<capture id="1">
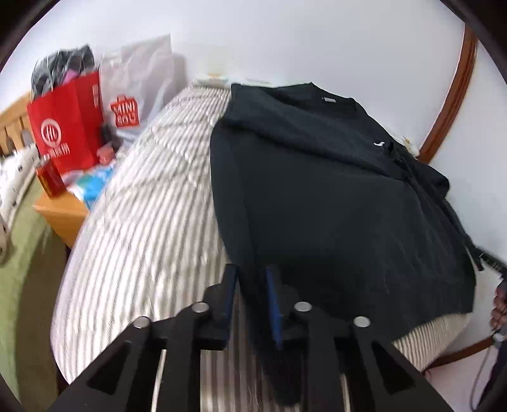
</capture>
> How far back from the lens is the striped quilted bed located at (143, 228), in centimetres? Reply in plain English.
It's about 16.2 cm away.
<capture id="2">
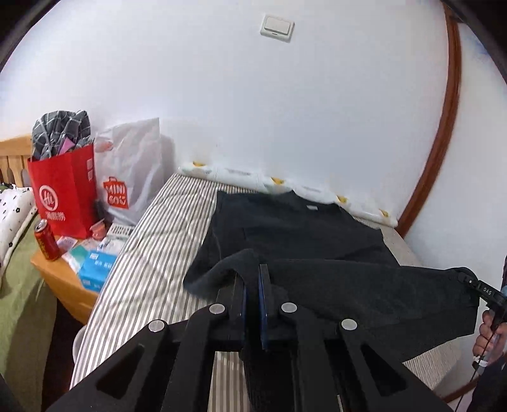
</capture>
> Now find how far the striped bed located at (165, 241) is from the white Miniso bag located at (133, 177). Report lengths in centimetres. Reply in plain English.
Around 25.6 cm.
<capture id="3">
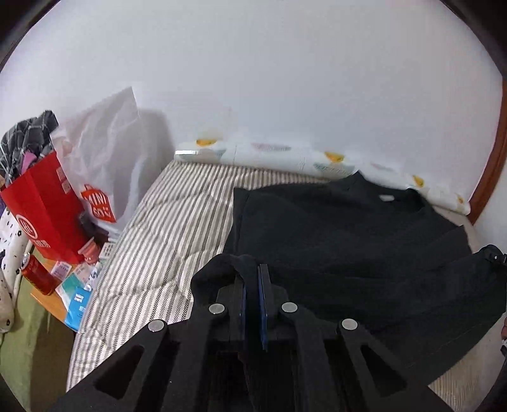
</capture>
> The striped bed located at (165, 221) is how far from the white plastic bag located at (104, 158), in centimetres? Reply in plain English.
Looks like 18.9 cm.
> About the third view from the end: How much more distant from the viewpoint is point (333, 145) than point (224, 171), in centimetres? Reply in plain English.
It's 9.6 cm deeper.
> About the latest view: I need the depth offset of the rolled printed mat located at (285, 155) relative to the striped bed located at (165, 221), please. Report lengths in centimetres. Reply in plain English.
The gap is 10.4 cm.
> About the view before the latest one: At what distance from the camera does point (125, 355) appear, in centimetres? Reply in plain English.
The depth is 4.4 cm.
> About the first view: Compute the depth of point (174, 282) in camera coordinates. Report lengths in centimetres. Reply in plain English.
It's roughly 14.0 cm from the lens.
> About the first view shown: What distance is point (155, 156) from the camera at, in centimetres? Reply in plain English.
Estimated at 22.9 cm.
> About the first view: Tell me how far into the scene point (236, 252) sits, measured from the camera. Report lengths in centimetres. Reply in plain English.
Depth: 14.9 cm.
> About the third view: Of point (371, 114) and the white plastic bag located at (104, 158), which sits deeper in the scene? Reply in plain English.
I think point (371, 114).
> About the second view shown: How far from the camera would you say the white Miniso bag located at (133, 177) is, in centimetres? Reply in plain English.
Maybe 45.9 cm.
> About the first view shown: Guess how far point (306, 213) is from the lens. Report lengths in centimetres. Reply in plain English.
That's 19.5 cm.
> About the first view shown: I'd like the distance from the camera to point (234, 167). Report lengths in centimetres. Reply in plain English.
Estimated at 21.3 cm.
